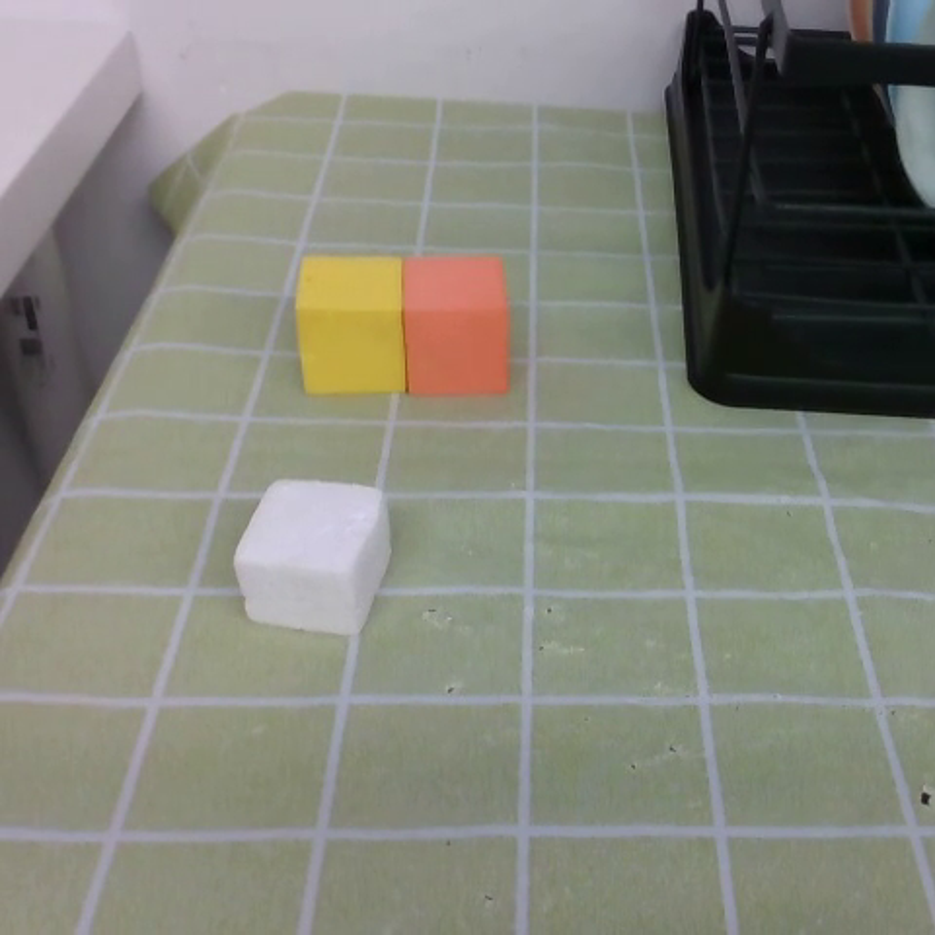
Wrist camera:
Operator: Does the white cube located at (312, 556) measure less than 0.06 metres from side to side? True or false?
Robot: True
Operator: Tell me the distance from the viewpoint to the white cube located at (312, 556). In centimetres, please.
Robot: 33 centimetres
